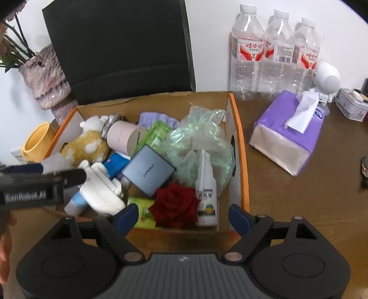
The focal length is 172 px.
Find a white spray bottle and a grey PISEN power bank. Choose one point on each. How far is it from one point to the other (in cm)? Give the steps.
White spray bottle: at (206, 188), depth ≈ 21.2 cm
Grey PISEN power bank: at (148, 170), depth ≈ 22.8 cm
Offset across the image ≈ 7.8 cm
Depth offset = 22.8 − 21.2 = 1.6 cm
Straight-line distance = √(offset across the image² + depth offset²) = √(7.8² + 1.6²) = 8.0 cm
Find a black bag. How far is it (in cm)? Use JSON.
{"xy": [120, 48], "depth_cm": 22.0}
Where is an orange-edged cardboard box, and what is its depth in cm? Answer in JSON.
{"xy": [239, 128], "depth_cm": 21.7}
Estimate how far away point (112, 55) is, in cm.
23.0
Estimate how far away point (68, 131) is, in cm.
29.6
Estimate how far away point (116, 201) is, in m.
0.219
